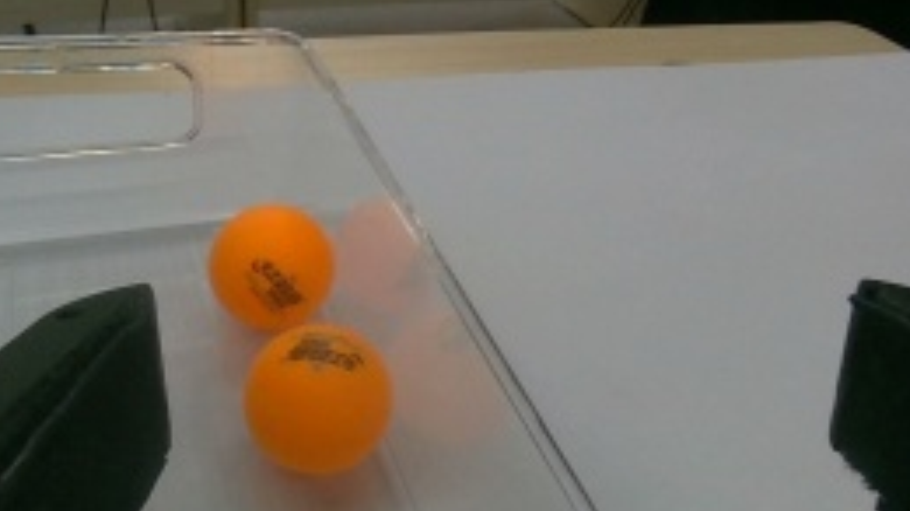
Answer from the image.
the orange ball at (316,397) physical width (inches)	1.5
